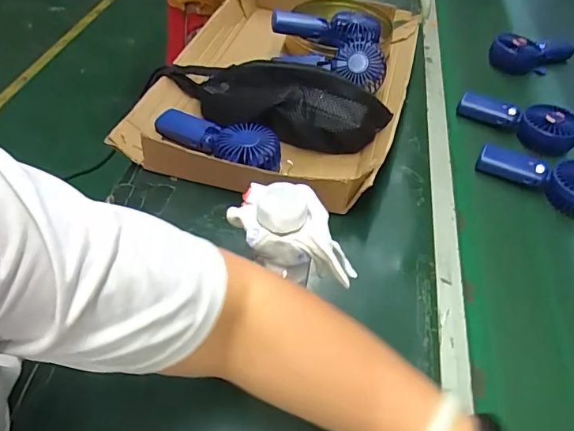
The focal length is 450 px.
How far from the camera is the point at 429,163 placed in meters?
0.632

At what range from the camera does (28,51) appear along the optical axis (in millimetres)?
1938

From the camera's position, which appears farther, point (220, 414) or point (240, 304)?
point (220, 414)

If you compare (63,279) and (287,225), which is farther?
(287,225)

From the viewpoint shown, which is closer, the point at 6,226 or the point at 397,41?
the point at 6,226

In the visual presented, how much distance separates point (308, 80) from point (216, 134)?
141 mm

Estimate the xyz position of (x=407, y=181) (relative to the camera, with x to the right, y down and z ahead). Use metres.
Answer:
(0.165, -0.047, 0.615)

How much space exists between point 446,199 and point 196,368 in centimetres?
40.5

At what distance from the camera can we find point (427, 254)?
1.728 ft

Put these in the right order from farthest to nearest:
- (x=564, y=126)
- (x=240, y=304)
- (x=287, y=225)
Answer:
(x=564, y=126), (x=287, y=225), (x=240, y=304)

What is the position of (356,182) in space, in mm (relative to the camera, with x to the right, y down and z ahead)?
(83, -39, 533)

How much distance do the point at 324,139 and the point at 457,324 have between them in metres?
0.287

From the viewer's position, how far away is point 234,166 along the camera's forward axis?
53.3 cm

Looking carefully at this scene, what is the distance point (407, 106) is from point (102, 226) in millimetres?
586

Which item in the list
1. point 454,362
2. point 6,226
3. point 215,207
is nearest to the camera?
point 6,226

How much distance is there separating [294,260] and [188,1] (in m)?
1.189

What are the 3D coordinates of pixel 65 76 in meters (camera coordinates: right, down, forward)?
(-0.894, -0.559, 1.823)

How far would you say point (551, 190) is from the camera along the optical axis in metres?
0.615

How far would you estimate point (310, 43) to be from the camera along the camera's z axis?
726mm

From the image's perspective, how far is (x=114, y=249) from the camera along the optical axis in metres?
0.254

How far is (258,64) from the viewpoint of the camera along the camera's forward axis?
0.620 m

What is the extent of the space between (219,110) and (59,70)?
4.882ft

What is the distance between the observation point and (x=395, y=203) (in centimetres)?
58.5
